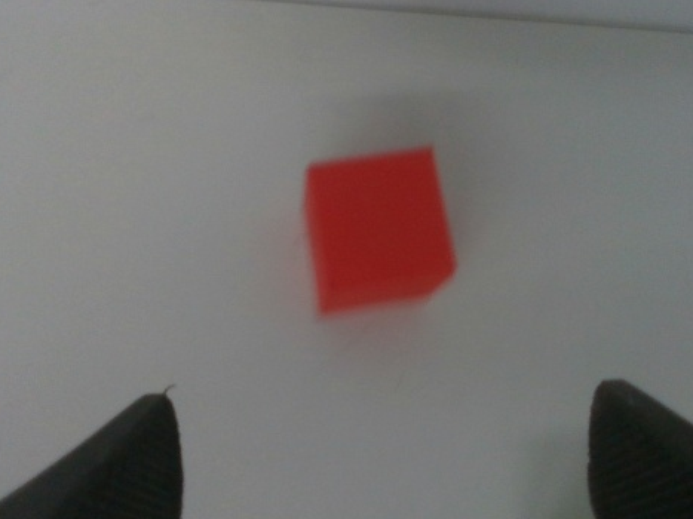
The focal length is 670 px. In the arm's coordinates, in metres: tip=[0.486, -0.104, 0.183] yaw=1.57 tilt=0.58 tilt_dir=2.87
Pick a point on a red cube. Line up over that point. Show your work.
Red cube: pixel (382, 246)
Going straight down, the gripper lands at: (309, 416)
Error right in the picture ≈ 0.024 m
Error up in the picture ≈ 0.062 m
Picture right, in the arm's axes = (cos(yaw), sin(yaw)) = (cos(1.57), sin(1.57)) = (0.001, 1.000)
Picture up, in the arm's axes = (-sin(yaw), cos(yaw)) = (-1.000, 0.001)
Move = error right × picture right + error up × picture up = 0.024 × (0.001, 1.000) + 0.062 × (-1.000, 0.001) = (-0.062, 0.024) m
Goal = tip + move = (0.486, -0.104) + (-0.062, 0.024) = (0.424, -0.080) m
Distance to move = √((-0.062)² + 0.024²) = 0.066 m
Lined up before the move (within 0.02 m)? 0.066 ≥ 0.02, so no
